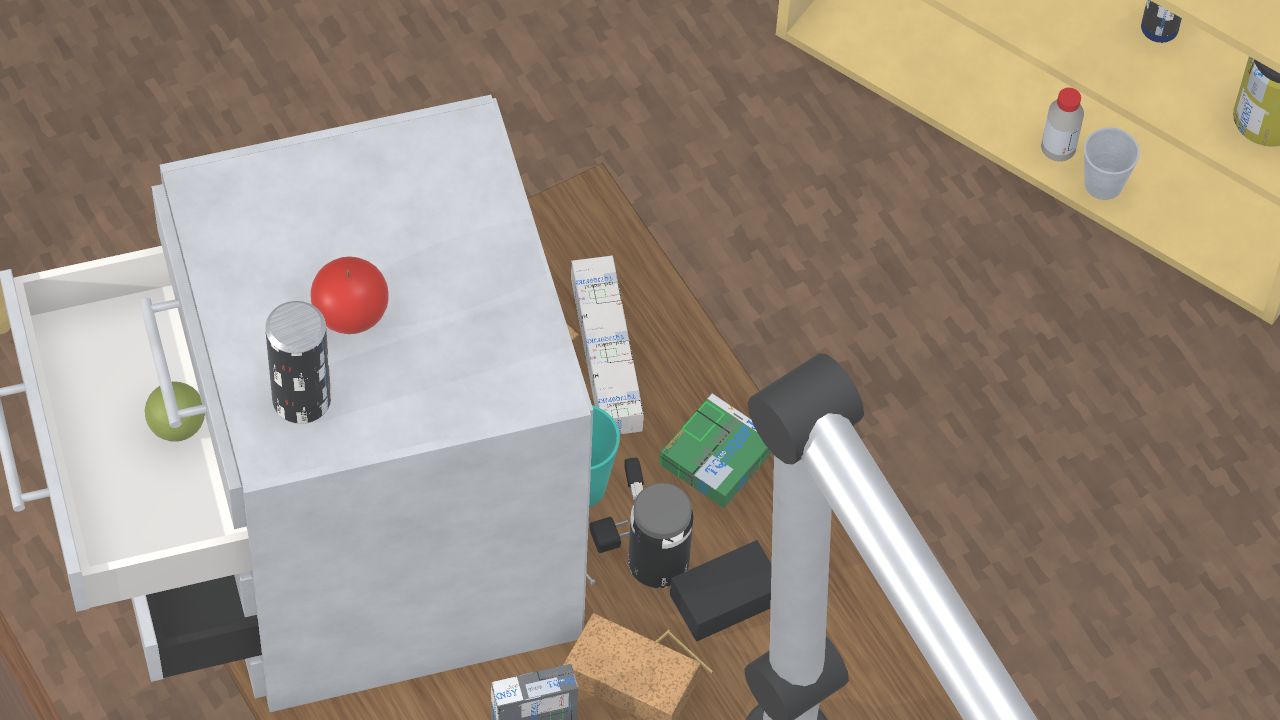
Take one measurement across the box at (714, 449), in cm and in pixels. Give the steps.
Real size ≈ 8.8 cm
Endpoints: (685, 424), (748, 478)
Size in pixels = √((748 − 685)² + (478 − 424)²) = 83 px
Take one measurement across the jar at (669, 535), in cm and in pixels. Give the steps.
Real size ≈ 6.0 cm
Endpoints: (630, 533), (691, 537)
Size in pixels = √((691 − 630)² + (537 − 533)²) = 61 px
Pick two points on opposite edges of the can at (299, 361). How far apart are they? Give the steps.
Real size ≈ 5.2 cm
Endpoints: (269, 365), (328, 359)
Size in pixels = √((328 − 269)² + (365 − 359)²) = 59 px
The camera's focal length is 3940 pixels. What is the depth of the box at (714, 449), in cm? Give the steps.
Distance = focal length × real size ÷ size in pixels = 3940 × 8.8 ÷ 83 = 417.7 cm
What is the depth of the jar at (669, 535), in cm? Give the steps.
Distance = focal length × real size ÷ size in pixels = 3940 × 6.0 ÷ 61 = 387.5 cm
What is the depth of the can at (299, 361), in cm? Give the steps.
Distance = focal length × real size ÷ size in pixels = 3940 × 5.2 ÷ 59 = 347.3 cm
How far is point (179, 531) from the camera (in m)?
3.69
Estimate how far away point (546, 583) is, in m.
3.83
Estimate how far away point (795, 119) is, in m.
5.23
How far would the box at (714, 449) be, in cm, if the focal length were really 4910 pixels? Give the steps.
Distance = focal length × real size ÷ size in pixels = 4910 × 8.8 ÷ 83 = 520.6 cm
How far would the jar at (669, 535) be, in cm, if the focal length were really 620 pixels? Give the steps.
Distance = focal length × real size ÷ size in pixels = 620 × 6.0 ÷ 61 = 61.0 cm
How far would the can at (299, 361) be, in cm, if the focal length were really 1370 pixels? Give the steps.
Distance = focal length × real size ÷ size in pixels = 1370 × 5.2 ÷ 59 = 120.7 cm
